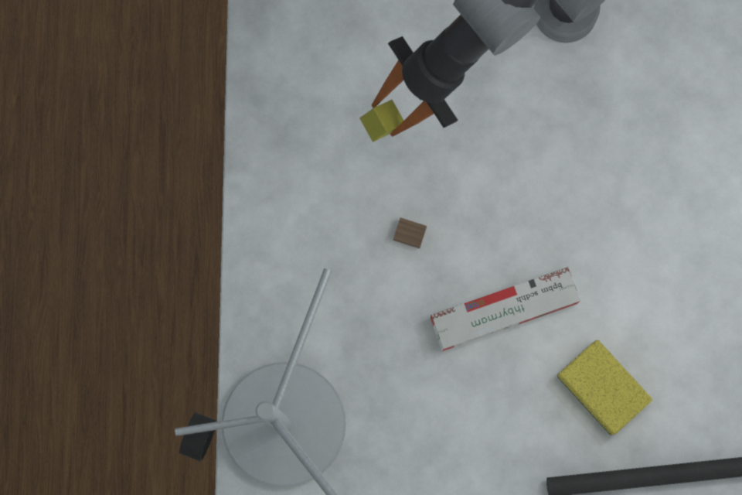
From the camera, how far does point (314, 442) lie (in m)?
1.988

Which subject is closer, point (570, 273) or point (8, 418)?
point (570, 273)

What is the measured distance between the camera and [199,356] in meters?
2.917

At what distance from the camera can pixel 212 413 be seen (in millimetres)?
2900

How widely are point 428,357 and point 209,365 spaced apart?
3.200 feet

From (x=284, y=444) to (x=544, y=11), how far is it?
26.07 inches

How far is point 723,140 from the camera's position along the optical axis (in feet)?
6.765

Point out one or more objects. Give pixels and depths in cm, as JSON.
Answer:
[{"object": "block", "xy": [382, 120], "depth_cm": 186.5}, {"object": "sponge", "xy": [604, 387], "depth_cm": 197.9}]

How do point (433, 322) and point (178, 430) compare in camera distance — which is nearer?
point (178, 430)

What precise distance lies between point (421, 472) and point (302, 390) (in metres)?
0.186

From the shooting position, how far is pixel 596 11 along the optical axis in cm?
205.4

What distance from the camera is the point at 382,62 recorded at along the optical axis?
6.828ft

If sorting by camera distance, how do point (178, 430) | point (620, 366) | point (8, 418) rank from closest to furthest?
point (178, 430) < point (620, 366) < point (8, 418)

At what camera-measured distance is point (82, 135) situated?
9.793ft

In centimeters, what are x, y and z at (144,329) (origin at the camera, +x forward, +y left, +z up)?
(292.6, 42.6, -15.5)

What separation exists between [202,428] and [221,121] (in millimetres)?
1279

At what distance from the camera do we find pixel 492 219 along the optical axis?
6.716ft

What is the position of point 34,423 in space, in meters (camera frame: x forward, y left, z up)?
(2.899, 0.628, -0.328)
